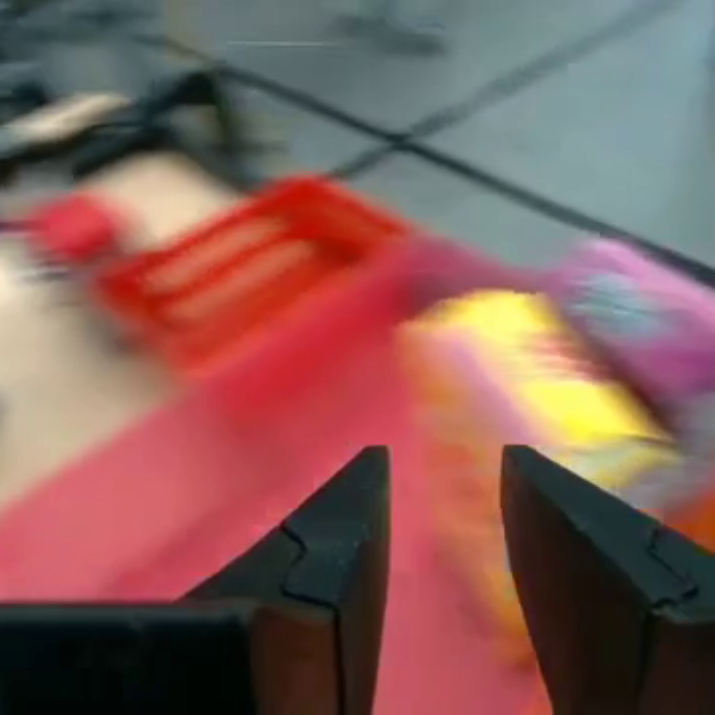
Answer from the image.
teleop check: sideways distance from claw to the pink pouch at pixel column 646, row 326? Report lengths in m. Right: 0.068 metres.
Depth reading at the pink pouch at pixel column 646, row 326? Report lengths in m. ~0.191 metres.
